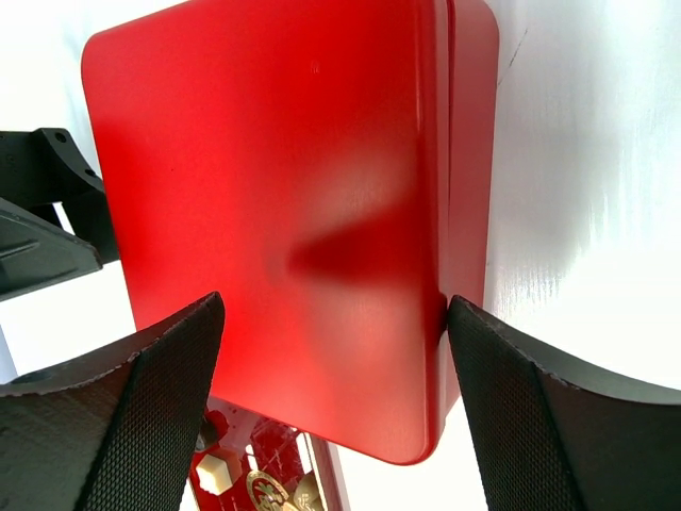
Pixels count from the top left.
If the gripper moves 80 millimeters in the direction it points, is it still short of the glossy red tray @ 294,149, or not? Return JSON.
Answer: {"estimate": false}
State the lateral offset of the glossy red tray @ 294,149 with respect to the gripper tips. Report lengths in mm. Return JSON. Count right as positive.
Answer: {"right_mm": -14}
